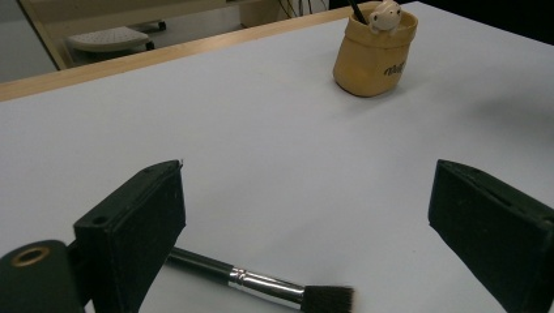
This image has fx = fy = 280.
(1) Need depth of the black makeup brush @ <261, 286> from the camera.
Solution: About 17.1 centimetres
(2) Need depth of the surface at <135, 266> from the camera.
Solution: About 6.8 centimetres
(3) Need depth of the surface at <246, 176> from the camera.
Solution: About 24.4 centimetres
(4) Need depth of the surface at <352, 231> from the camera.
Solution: About 20.8 centimetres
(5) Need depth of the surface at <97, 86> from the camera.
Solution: About 33.9 centimetres
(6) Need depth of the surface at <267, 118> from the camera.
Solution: About 30.3 centimetres
